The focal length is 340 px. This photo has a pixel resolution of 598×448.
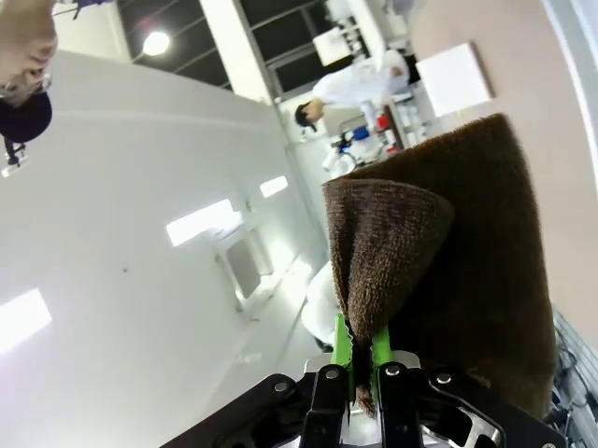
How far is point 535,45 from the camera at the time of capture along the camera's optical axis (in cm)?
27.3

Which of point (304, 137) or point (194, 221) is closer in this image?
point (194, 221)

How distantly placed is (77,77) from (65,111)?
331 mm

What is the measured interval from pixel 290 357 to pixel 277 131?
405.7cm

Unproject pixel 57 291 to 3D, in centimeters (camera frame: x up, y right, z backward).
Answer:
(-29.0, -119.9, -142.1)

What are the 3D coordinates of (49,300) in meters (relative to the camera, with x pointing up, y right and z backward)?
(-0.325, -1.212, -1.359)

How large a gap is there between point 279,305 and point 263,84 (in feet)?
13.798

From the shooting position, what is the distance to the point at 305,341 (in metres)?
4.195

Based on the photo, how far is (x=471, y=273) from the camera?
0.425 feet

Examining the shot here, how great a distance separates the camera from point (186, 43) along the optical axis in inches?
226.38

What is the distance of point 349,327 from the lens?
0.409 ft

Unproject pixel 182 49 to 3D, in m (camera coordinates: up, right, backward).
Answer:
(3.644, -2.190, -5.774)

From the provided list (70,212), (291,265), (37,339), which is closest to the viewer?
(37,339)

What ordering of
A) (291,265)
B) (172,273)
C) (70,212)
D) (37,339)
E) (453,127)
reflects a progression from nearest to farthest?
1. (453,127)
2. (37,339)
3. (70,212)
4. (172,273)
5. (291,265)

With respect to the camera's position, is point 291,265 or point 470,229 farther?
point 291,265

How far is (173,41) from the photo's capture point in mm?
5735

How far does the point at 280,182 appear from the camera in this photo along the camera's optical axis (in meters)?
5.235

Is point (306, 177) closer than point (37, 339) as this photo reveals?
No

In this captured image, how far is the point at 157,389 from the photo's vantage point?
5.979ft

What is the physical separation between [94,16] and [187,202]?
16.705 feet

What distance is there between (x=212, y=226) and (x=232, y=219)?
41.1cm

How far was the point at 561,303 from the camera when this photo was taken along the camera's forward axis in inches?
16.66

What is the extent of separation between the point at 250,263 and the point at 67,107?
7.566 ft
